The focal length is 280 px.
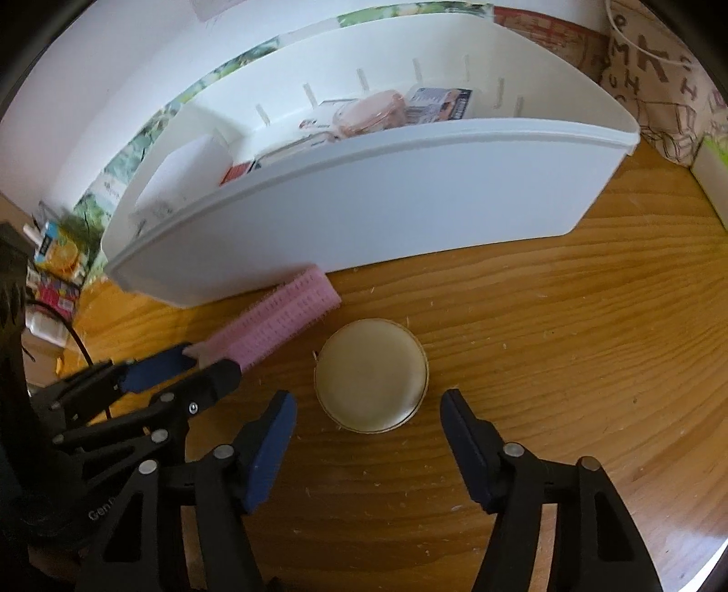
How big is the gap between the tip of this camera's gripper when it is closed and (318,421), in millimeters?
32

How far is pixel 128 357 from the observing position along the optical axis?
19.8 cm

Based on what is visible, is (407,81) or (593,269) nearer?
(593,269)

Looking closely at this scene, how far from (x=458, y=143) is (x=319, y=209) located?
5.8cm

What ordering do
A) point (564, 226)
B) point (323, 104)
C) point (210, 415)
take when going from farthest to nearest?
point (323, 104) > point (210, 415) > point (564, 226)

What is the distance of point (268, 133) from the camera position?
0.244m

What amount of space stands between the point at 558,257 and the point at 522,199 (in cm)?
5.4

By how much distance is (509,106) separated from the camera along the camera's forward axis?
0.529 ft

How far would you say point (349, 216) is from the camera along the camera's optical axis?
0.110 meters

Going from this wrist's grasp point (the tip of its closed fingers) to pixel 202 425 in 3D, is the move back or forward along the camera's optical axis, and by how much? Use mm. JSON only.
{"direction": "forward", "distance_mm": 25}

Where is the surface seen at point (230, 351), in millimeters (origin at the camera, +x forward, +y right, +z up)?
(139, -75, -16)

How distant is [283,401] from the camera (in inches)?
3.96

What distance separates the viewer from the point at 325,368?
12.9 cm

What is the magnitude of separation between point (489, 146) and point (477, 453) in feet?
0.322

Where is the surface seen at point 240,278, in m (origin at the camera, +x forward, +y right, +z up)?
(0.152, -0.075, 0.025)

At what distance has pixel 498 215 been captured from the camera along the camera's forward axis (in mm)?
114

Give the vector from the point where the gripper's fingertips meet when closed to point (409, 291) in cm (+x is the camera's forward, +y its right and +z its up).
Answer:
(1.9, 2.1, 5.3)

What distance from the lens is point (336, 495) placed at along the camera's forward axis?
0.123 m

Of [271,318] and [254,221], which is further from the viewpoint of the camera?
[271,318]

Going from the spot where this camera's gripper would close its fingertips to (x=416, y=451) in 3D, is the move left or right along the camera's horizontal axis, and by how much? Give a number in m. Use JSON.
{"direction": "right", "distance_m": 0.021}

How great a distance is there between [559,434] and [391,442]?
3.30 inches

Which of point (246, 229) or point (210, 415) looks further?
point (210, 415)

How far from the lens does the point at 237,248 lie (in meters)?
0.121

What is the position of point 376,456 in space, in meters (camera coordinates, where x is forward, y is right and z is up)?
(0.125, 0.004, -0.065)

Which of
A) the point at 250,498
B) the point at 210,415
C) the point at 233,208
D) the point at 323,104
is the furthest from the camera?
the point at 323,104

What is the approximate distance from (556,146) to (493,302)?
0.084 meters

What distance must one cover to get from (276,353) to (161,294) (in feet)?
0.308
